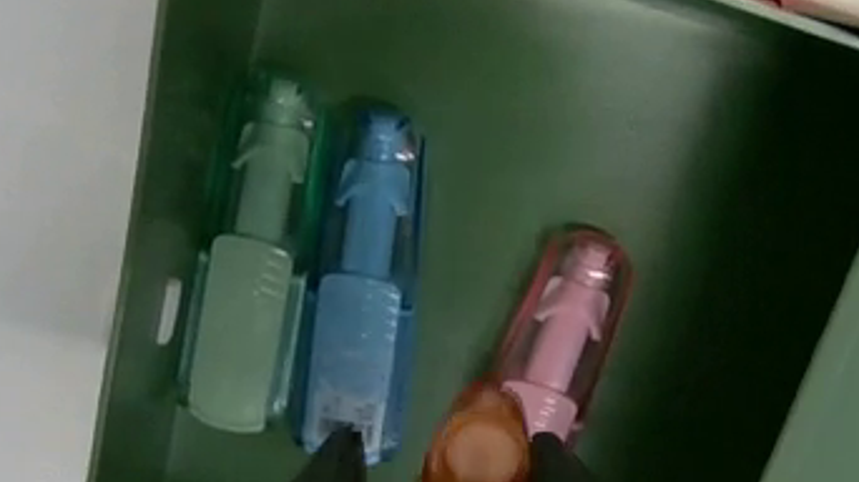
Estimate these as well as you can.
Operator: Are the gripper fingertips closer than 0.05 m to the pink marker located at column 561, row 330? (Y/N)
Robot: N
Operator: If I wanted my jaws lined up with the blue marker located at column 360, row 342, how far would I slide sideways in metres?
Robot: 0.019 m left
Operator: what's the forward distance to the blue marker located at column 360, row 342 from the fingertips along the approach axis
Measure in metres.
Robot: 0.061 m
